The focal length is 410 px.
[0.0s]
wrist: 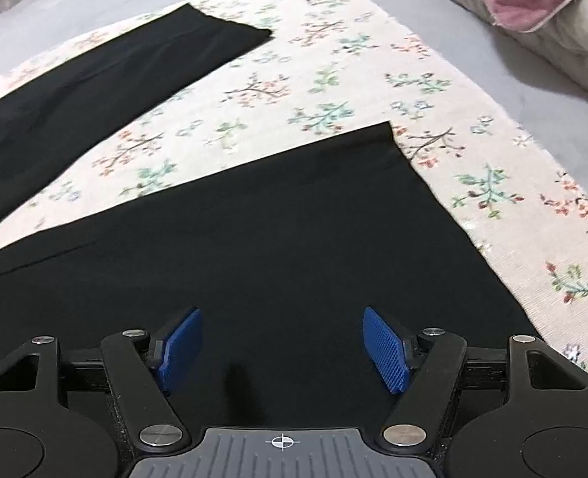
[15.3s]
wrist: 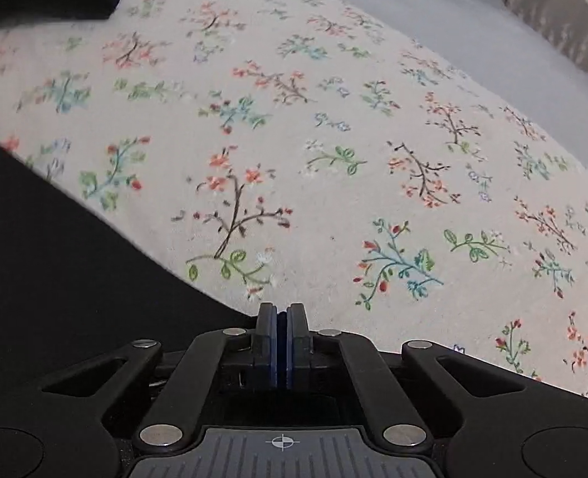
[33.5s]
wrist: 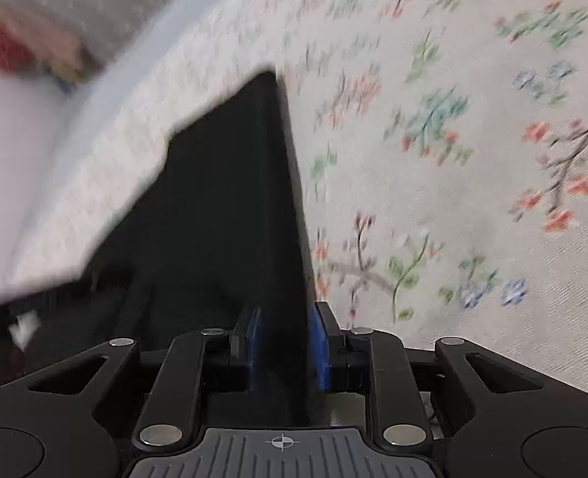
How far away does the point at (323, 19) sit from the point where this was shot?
~14.3 in
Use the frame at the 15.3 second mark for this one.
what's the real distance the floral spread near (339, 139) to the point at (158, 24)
~6.8 in
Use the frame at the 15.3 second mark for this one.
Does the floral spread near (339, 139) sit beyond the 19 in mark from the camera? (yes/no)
No
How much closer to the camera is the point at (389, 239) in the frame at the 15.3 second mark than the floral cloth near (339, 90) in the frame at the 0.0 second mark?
3.9 in
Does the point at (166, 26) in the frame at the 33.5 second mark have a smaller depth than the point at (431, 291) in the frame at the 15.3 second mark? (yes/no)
No
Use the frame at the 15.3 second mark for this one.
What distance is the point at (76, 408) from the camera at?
~2.4 in
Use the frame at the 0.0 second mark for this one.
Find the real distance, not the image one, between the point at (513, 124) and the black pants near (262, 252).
~7.2 in
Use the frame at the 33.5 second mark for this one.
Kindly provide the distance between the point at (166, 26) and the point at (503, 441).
~46.9 in
